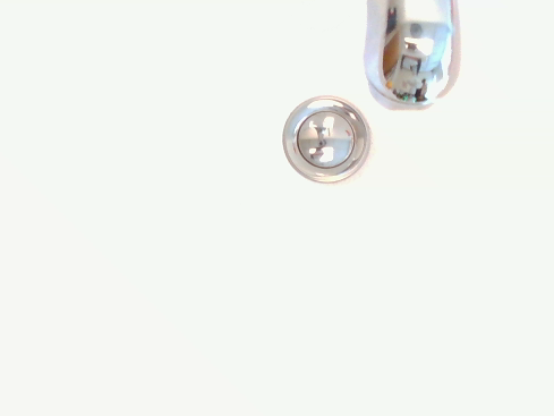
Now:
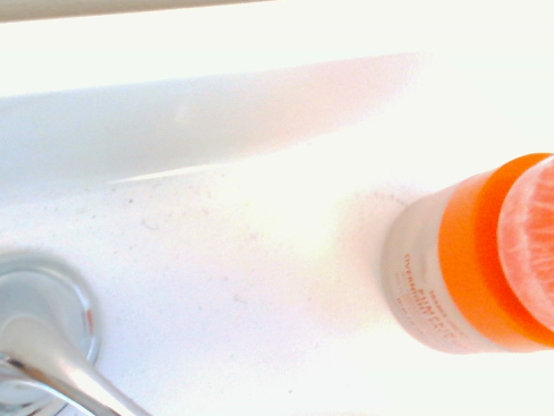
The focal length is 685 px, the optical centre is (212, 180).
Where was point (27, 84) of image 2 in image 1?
out of view
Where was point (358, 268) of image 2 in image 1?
out of view
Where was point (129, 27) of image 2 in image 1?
out of view
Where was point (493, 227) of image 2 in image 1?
out of view
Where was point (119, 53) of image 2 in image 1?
out of view
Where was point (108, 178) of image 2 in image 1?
out of view
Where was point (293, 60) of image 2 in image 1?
out of view
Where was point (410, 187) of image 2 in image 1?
out of view
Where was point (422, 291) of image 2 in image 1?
out of view
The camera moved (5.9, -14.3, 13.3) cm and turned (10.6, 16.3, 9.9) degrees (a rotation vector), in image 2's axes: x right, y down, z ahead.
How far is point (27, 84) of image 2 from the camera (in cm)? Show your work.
Match in image 1: out of view, so can't triangulate
Depth by eye ≈ 16.5 cm
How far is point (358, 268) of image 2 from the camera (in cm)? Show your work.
Match in image 1: out of view, so can't triangulate
Depth by eye ≈ 23.7 cm
